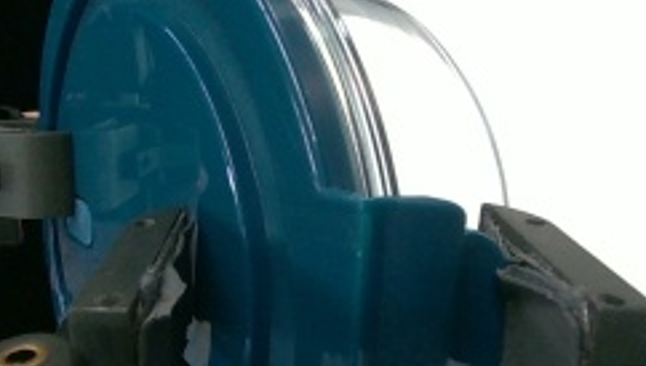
how far behind the spot at (x=631, y=327), depth-wise, is the spot at (x=134, y=4), in cm? Leave out the unit.
Answer: 5.4
Tell me the distance from the viewpoint to the spot at (x=471, y=351). Answer in cm. Leave out the unit.
Answer: 8.4
How far back from the lens is the spot at (x=254, y=239), in cm? Leave out the unit.
Answer: 8.6
How far off is the spot at (x=126, y=327) from whoever took this picture, in cm? Leave out the unit.
Answer: 6.3
How far away from the viewer does the spot at (x=561, y=319) sit, in cm? Leave out the unit.
Answer: 7.0
Tell me the distance between the camera and the spot at (x=399, y=340). Answer in cm. Leave out the unit.
Answer: 7.2
